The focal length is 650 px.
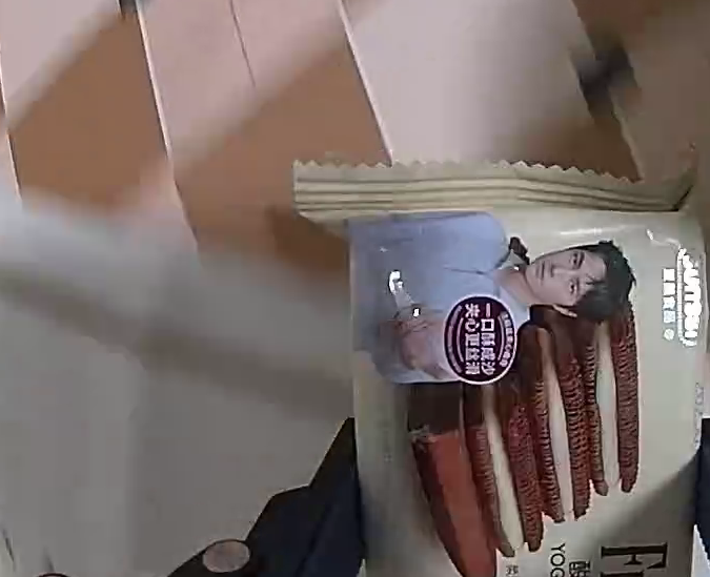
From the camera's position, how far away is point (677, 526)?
0.09 meters

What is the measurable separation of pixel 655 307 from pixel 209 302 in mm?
99

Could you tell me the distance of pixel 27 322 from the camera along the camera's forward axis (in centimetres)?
16.3

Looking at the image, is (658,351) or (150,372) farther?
(150,372)

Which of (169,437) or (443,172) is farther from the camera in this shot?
(169,437)

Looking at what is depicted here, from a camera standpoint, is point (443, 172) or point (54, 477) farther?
point (54, 477)

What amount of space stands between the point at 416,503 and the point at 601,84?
96 mm

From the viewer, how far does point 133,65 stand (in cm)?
15.0

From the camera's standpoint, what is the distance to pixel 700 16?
0.12 m

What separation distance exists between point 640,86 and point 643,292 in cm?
6.2

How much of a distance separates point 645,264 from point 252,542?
0.231 feet

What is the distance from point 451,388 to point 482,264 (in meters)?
0.02

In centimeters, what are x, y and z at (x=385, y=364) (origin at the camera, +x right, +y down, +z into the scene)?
(0.4, 1.1, 9.4)

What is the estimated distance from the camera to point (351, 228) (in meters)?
0.09

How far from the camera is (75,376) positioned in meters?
0.16

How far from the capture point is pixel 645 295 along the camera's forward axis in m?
0.09

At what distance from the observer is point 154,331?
15.4cm

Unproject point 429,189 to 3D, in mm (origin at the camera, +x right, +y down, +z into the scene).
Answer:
(11, -15, 95)

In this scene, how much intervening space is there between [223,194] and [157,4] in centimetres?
5.4

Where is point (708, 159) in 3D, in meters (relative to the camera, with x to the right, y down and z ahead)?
(0.076, -0.029, 0.125)

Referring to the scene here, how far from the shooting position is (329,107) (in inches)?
5.55
